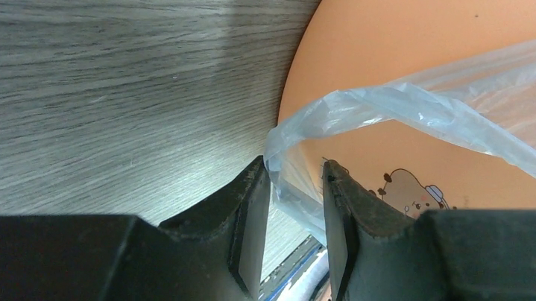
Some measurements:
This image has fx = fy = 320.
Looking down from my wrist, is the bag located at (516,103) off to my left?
No.
